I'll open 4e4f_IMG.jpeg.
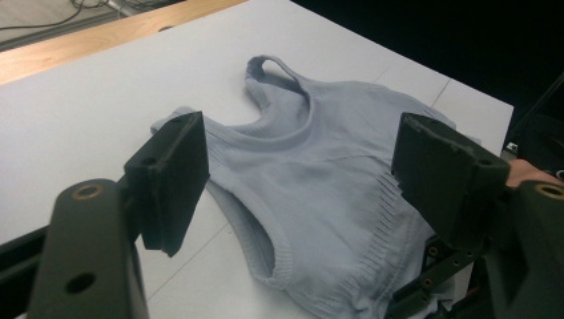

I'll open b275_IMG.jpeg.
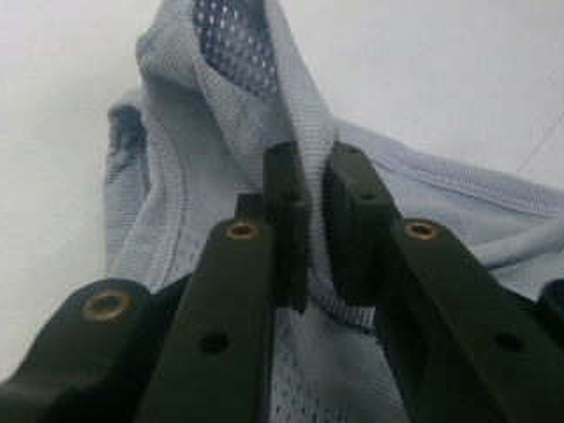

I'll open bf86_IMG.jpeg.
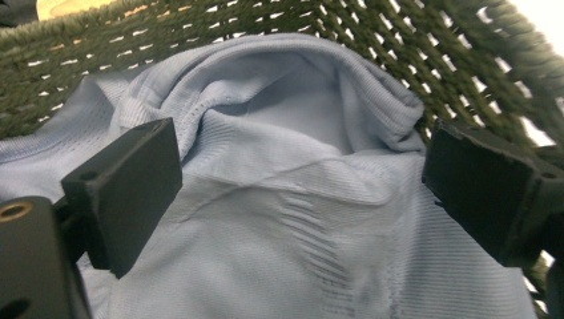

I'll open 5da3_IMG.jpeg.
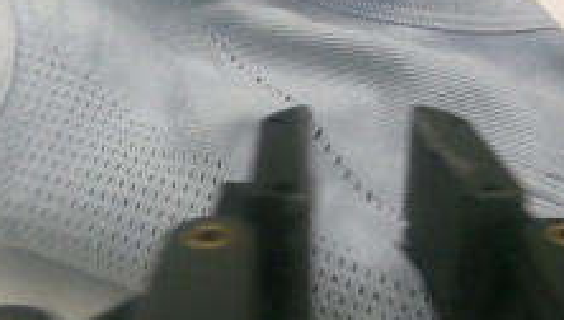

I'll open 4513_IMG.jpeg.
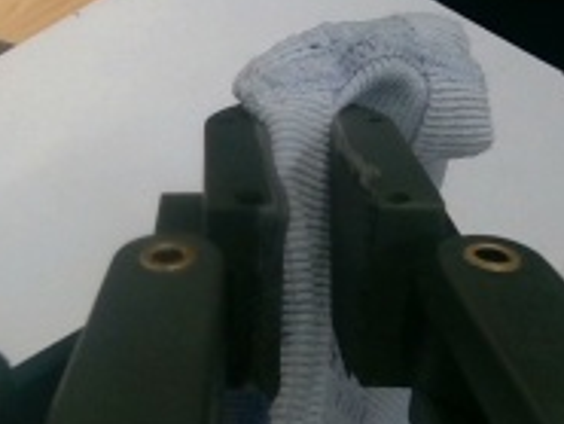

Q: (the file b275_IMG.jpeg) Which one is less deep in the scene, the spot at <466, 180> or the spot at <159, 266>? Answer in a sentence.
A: The spot at <159, 266> is in front.
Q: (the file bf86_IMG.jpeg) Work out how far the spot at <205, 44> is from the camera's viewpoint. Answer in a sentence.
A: The spot at <205, 44> sits about 177mm away.
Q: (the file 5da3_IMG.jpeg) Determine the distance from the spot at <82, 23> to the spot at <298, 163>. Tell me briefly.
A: Straight line: 102mm.
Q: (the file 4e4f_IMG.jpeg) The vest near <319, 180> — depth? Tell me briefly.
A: 300mm, roughly.
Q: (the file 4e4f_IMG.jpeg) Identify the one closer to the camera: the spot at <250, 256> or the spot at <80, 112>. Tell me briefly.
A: the spot at <250, 256>
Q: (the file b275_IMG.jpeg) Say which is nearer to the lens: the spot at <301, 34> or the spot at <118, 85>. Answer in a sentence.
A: The nearer one is the spot at <118, 85>.
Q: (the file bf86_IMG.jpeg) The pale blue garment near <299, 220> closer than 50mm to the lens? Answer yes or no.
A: No.
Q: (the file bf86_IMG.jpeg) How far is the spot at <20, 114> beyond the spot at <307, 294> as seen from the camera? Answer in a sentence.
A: The gap is 40mm.
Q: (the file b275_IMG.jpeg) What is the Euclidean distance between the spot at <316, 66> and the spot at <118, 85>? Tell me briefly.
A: About 92mm, straight-line.
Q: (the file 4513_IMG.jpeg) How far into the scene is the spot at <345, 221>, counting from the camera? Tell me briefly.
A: 98mm, roughly.
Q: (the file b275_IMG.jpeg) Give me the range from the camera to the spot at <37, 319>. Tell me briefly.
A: Close to 124mm.
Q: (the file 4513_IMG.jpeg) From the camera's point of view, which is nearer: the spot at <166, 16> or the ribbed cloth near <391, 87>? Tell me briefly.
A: Going with the ribbed cloth near <391, 87>.
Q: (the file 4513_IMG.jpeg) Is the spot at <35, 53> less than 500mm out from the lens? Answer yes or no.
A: Yes.
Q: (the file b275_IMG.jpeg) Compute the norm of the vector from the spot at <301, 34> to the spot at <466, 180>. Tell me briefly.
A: About 107mm, straight-line.
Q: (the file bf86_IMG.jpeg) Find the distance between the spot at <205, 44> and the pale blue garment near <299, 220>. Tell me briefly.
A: Straight line: 125mm.
